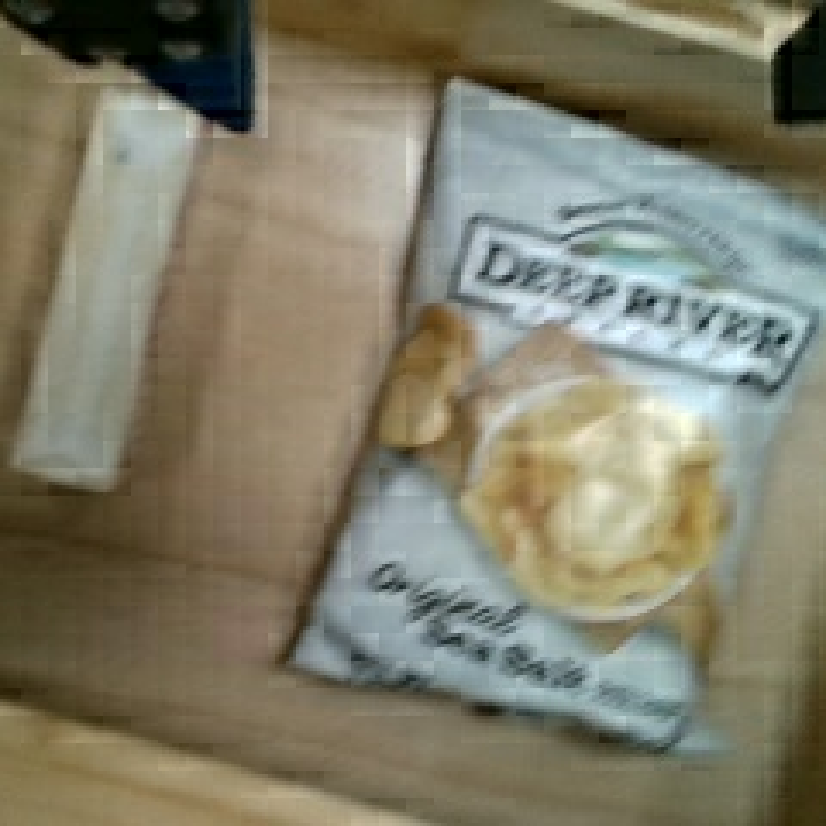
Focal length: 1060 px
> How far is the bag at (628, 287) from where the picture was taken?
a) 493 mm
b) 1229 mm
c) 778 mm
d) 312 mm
d)
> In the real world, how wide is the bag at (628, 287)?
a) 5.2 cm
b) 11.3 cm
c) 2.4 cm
b)
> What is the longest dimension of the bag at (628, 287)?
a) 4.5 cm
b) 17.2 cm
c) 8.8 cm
b)
